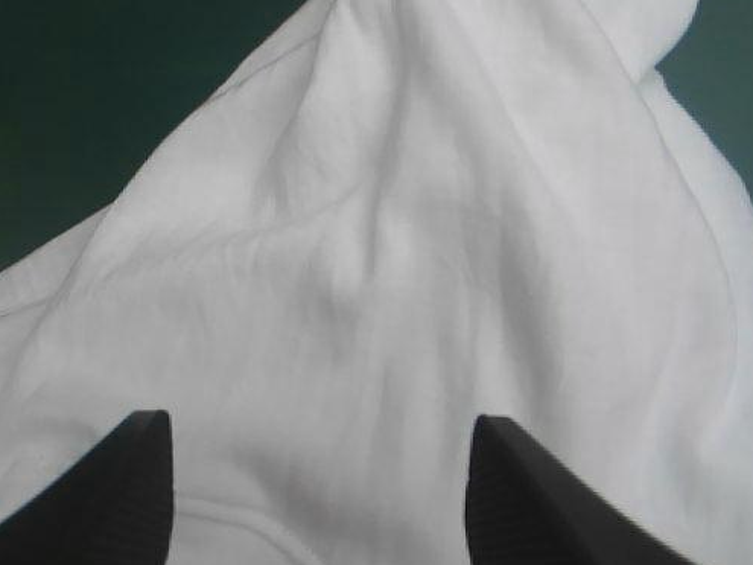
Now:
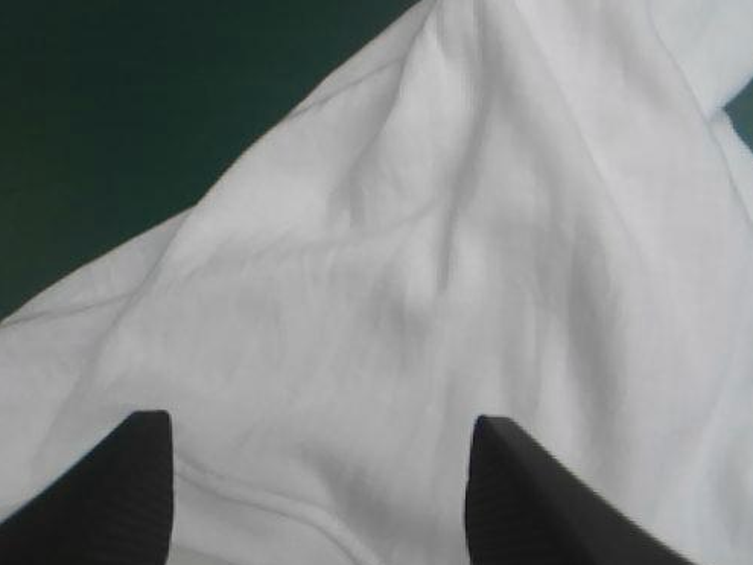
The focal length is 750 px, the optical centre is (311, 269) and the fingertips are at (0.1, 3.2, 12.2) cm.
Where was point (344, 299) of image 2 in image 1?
[270, 290]
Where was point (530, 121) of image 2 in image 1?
[449, 93]
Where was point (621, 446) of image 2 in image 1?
[563, 425]
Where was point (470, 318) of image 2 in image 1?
[400, 303]
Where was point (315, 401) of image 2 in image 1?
[247, 399]
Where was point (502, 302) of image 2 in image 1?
[433, 284]
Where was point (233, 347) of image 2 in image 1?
[158, 348]
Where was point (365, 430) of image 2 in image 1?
[300, 427]
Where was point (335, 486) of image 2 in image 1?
[272, 488]
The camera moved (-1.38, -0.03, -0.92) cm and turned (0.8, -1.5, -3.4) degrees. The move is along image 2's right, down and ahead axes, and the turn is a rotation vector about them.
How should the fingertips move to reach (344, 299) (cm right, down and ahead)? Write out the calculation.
Same point in image 1: (270, 290)
Lens distortion: small
Corrected for the turn = (270, 290) rotated by (-0.8, 1.5, 3.4) degrees = (288, 299)
Shift in x = 288 - 344 = -56 px
Pixels from centre = 288 - 311 = -23 px
Depth = (focal length · move right - pixels from centre · move ahead) / shift = (750 · (-1.38) - (-23) · (-0.92)) / (-56) = (-1035 - 21.16) / (-56) = -1056.16 / (-56) = 18.9 cm
Right of the camera = (x - centre x) · depth / focal length = (344 - 311) · 18.9 / 750 = 0.8 cm
Down from the camera = (y - centre y) · depth / focal length = (299 - 269) · 18.9 / 750 = 0.8 cm
Offset = (right, down, depth) - fingertips = (0.8, 0.8, 18.9) - (0.1, 3.2, 12.2) = (0.7, -2.4, 6.7) cm
Between the fingers? no
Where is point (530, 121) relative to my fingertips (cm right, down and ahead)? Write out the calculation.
Same point in image 1: (449, 93)
Lens distortion: small
Corrected for the turn = (449, 93) rotated by (-0.8, 1.5, 3.4) degrees = (479, 112)
Shift in x = 479 - 530 = -51 px
Pixels from centre = 479 - 311 = 168 px
Depth = (focal length · move right - pixels from centre · move ahead) / shift = (750 · (-1.38) - 168 · (-0.92)) / (-51) = (-1035 - (-154.56)) / (-51) = -880.44 / (-51) = 17.3 cm
Right of the camera = (x - centre x) · depth / focal length = (530 - 311) · 17.3 / 750 = 5.1 cm
Down from the camera = (y - centre y) · depth / focal length = (121 - 269) · 17.3 / 750 = -3.4 cm
Offset = (right, down, depth) - fingertips = (5.1, -3.4, 17.3) - (0.1, 3.2, 12.2) = (5.0, -6.6, 5.1) cm
Between the fingers? no
